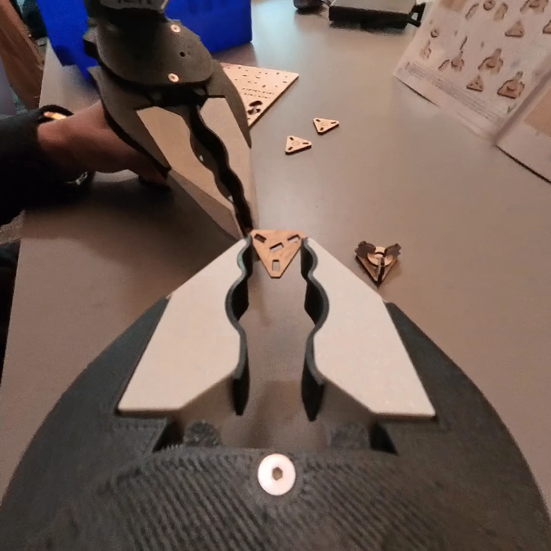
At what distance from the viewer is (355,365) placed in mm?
74

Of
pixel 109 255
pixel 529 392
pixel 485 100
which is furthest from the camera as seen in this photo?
pixel 485 100

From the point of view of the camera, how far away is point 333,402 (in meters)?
0.07

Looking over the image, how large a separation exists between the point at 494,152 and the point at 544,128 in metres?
0.04

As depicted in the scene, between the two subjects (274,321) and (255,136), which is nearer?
(274,321)

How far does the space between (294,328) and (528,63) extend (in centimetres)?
31.0

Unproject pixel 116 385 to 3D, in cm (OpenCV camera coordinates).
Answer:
(-3.6, 2.5, 6.9)

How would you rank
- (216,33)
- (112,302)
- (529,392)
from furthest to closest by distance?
(216,33) > (112,302) > (529,392)

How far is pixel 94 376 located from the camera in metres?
0.07

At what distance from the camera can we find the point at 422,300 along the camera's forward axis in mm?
203

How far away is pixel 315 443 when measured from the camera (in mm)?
161

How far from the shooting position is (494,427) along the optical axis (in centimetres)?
6.1

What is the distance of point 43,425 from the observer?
6.2 cm

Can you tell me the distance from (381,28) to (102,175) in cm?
49.2

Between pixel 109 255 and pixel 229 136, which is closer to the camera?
pixel 229 136

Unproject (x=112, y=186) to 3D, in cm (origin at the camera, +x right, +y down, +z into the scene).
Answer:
(-16.2, -8.9, 29.7)

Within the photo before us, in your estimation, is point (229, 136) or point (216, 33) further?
point (216, 33)

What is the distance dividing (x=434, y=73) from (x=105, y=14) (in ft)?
1.10

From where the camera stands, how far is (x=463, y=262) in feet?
0.71

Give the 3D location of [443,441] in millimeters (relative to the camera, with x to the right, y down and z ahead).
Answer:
(33, 32, 59)

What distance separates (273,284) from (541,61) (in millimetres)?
297

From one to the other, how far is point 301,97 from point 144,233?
26.2cm

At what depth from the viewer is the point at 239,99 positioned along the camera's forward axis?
21.3cm
